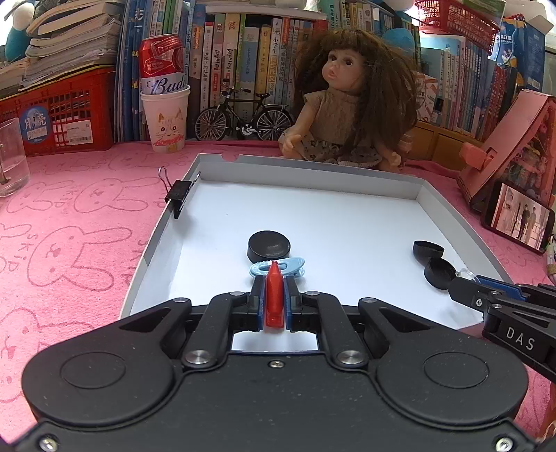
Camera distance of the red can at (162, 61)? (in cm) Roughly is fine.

28

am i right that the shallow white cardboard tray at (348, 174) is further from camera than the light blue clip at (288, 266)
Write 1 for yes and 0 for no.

1

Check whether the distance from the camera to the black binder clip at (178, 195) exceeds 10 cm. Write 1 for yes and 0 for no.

1

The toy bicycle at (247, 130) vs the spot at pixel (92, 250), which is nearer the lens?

spot at pixel (92, 250)

